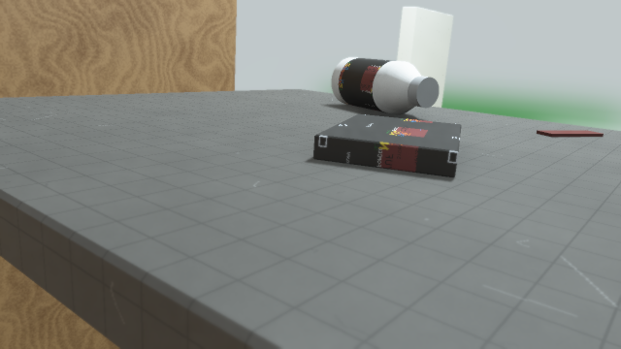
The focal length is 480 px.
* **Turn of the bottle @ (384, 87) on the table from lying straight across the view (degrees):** 59
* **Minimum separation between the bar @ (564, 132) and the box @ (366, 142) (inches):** 4.8
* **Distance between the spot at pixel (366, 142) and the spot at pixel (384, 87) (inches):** 9.4
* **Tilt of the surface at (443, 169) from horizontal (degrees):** 90
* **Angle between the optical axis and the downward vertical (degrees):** 76
